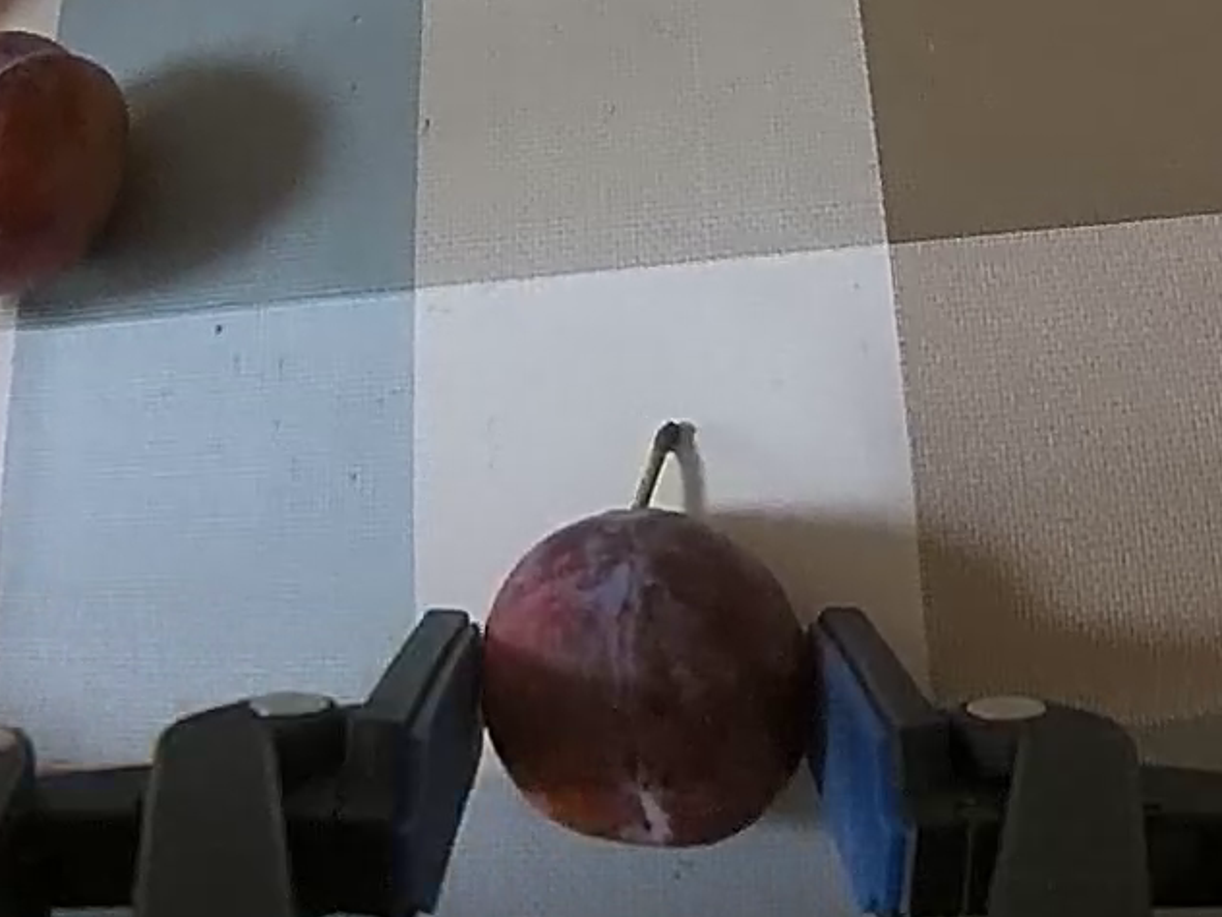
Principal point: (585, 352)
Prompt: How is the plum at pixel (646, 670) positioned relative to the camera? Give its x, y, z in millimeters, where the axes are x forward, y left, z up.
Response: (127, 0, -34)

